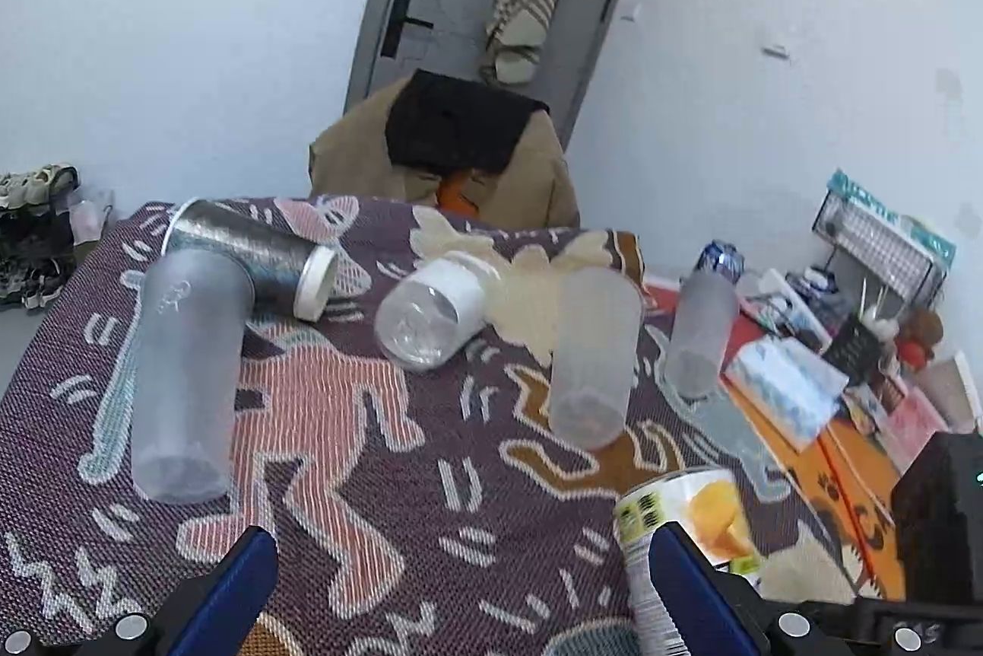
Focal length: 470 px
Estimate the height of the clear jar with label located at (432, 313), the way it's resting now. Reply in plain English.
The clear jar with label located at (432, 313) rises 6.2 cm from the tabletop.
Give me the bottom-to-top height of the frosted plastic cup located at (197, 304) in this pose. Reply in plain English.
The frosted plastic cup located at (197, 304) rises 7.6 cm from the tabletop.
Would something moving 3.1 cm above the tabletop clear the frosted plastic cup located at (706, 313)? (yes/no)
No
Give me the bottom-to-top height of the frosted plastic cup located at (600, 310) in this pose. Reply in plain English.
In this pose, the height of the frosted plastic cup located at (600, 310) is 7.4 cm.
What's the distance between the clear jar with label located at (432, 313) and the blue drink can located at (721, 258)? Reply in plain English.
distance from the clear jar with label located at (432, 313) to the blue drink can located at (721, 258) is roughly 43.6 cm
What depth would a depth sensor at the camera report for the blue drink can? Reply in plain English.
The camera is separated from the blue drink can by 53.4 cm.
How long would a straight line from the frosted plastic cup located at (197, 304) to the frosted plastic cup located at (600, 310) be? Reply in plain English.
Taking depth into account, the frosted plastic cup located at (197, 304) and the frosted plastic cup located at (600, 310) are 30.7 cm apart.
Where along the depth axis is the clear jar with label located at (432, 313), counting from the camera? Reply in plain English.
Along the camera's viewing axis, the clear jar with label located at (432, 313) is 33.4 cm out.
